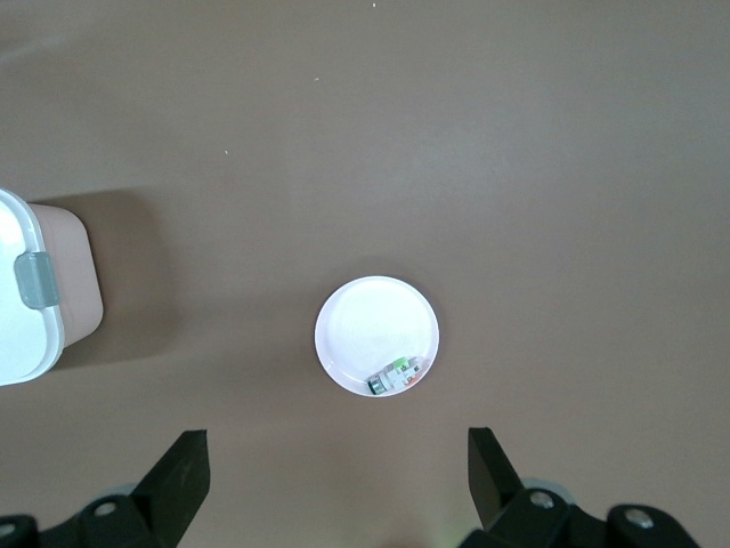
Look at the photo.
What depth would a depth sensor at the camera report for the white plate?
The depth is 26.3 inches.

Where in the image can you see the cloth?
No cloth in view, so I can't say.

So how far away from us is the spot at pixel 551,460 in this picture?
Around 27.4 inches.

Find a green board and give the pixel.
I can't answer that: there isn't a green board in the photo.

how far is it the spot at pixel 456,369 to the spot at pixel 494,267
That's roughly 6.5 inches.

